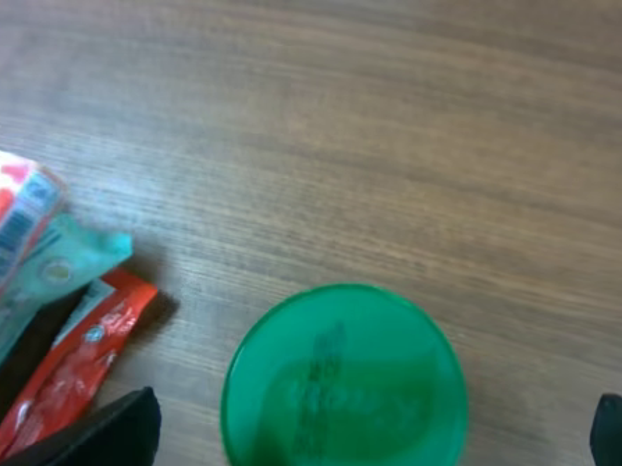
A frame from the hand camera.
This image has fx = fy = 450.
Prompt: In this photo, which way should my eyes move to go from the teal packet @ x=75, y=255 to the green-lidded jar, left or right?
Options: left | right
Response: right

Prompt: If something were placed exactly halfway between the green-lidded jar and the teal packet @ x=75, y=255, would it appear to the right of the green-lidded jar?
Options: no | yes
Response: no

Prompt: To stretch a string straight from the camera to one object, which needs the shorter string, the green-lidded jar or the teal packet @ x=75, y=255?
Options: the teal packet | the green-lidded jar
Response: the green-lidded jar

